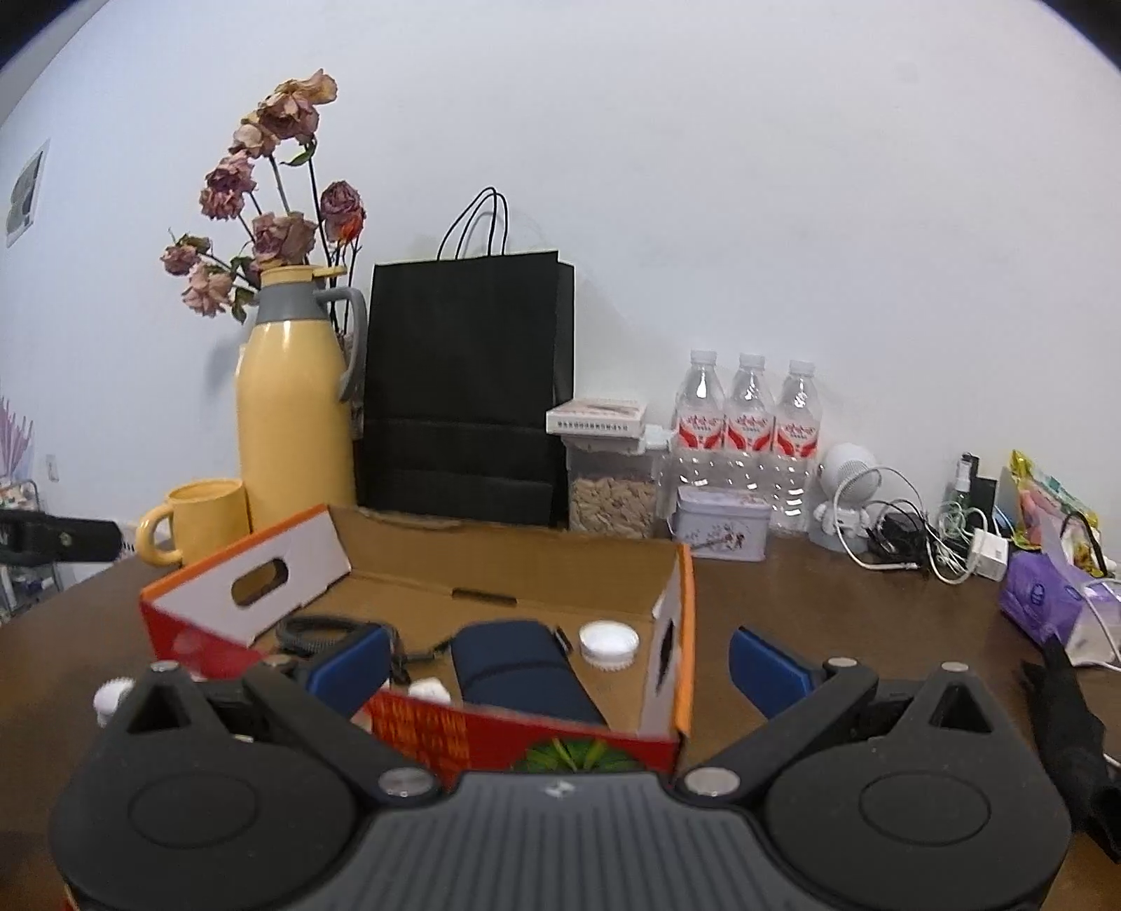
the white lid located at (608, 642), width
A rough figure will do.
approx. 4 cm

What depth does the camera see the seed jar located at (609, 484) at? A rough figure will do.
approx. 57 cm

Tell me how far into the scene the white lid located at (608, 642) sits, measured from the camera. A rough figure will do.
approx. 35 cm

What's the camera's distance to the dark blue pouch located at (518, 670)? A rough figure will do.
approx. 29 cm

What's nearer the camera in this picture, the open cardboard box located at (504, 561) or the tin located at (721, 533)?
the open cardboard box

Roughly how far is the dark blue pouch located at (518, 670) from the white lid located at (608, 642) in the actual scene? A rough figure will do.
approx. 8 cm

